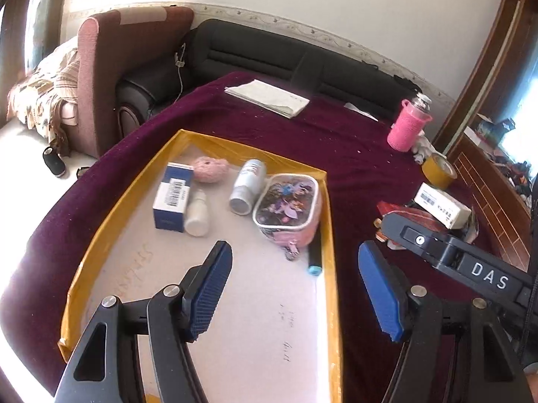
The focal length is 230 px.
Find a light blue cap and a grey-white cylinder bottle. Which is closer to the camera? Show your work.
Light blue cap: pixel (314, 271), depth ~ 23.4 cm
Grey-white cylinder bottle: pixel (246, 186), depth ~ 26.9 cm
Compare the depths: 23.4 < 26.9
Closer: light blue cap
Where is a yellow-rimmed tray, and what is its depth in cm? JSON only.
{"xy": [105, 233], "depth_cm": 15.5}
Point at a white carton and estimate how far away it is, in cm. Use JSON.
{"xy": [442, 207], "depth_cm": 34.4}
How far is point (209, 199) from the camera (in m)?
0.27
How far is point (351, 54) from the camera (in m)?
1.48
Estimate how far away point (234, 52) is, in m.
1.30
